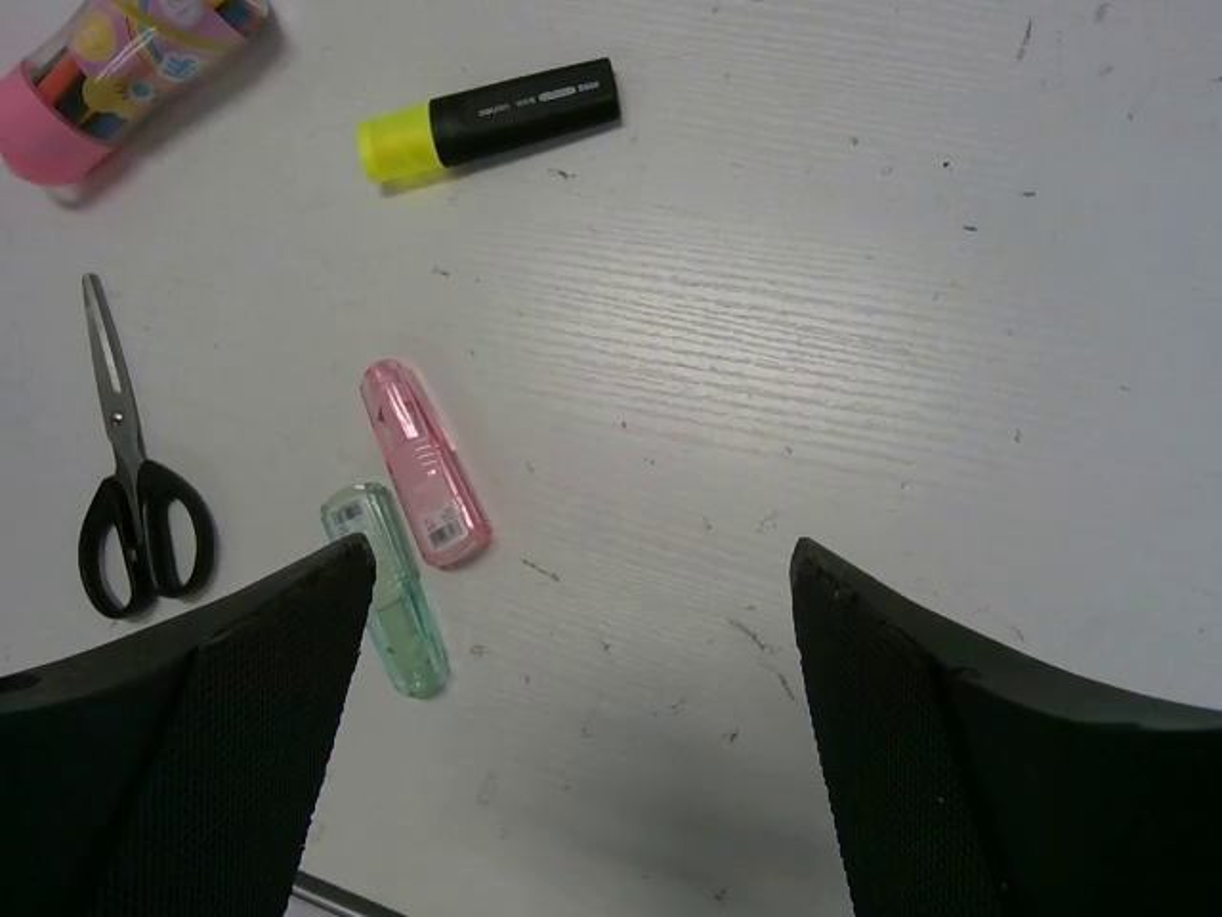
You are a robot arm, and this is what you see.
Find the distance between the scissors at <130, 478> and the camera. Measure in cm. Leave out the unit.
32.1
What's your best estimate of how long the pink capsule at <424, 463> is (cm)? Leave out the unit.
8.6
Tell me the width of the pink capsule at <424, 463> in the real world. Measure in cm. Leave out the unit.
2.6
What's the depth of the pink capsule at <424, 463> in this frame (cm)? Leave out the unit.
28.4
